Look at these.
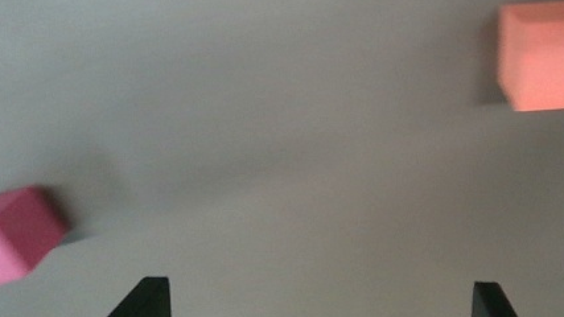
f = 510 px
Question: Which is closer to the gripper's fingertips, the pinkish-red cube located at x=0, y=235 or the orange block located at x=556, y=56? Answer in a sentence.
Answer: Go with the orange block.

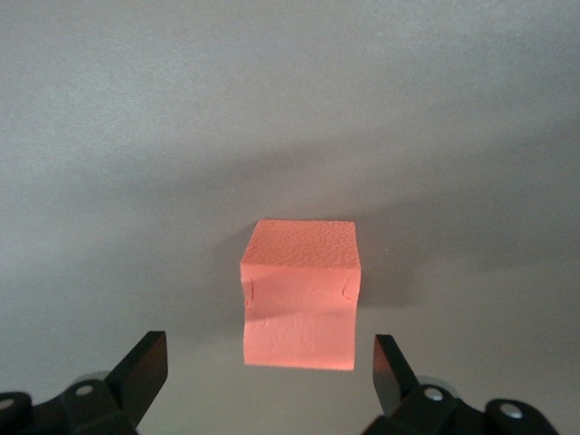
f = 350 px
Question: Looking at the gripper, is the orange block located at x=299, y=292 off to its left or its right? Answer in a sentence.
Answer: For the orange block located at x=299, y=292, it's right.

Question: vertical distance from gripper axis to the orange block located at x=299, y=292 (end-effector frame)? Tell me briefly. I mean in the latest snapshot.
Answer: Just 28 mm up.

